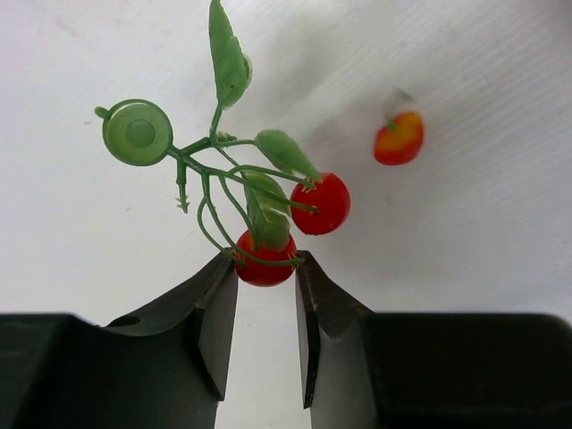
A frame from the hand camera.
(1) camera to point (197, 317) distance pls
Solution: Estimated at 0.079 metres.
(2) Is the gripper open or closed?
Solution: Partly open, around a red fruit
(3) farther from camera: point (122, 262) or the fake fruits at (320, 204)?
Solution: Probably point (122, 262).
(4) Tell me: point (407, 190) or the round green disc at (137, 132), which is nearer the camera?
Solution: It looks like the round green disc at (137, 132) is nearer.
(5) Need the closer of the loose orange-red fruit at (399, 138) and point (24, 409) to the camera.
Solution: I'd say point (24, 409).
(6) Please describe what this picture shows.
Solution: Two black gripper fingers are positioned around an artificial green sprig with leaves, round red fruits and a green disc, while a separate orange-red fruit lies on a pale surface nearby.
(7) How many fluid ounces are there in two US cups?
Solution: 16 fluid ounces
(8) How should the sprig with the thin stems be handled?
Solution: Gently, without bending the stems
